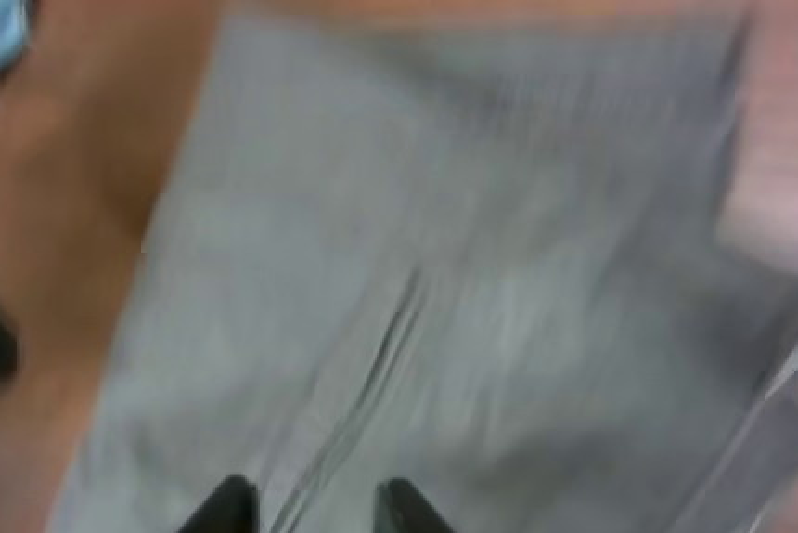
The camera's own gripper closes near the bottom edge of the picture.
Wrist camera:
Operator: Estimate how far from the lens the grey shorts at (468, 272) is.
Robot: The grey shorts at (468, 272) sit about 9.3 inches away.
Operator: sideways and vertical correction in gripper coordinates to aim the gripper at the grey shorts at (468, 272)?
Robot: The alignment correction needed for the grey shorts at (468, 272) in the gripper's frame is 2.4 inches right and 0.9 inches down.
